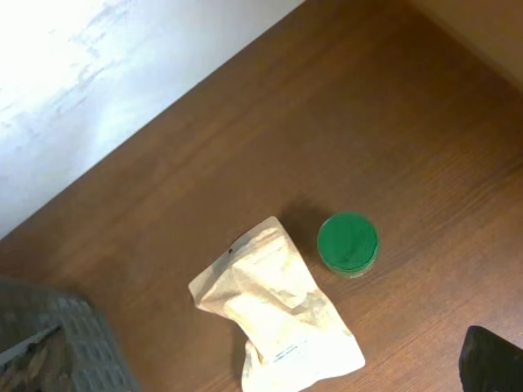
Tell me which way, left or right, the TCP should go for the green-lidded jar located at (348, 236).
Right

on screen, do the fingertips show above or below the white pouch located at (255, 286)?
Below

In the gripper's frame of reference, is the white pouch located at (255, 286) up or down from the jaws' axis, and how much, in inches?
8.4 inches down

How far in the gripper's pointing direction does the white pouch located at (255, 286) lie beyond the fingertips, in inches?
12.4 inches

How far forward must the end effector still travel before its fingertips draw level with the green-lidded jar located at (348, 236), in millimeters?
294 millimeters

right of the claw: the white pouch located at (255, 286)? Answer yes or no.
No

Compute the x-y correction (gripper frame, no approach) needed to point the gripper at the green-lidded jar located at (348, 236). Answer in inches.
3.4 inches to the right, 5.1 inches down

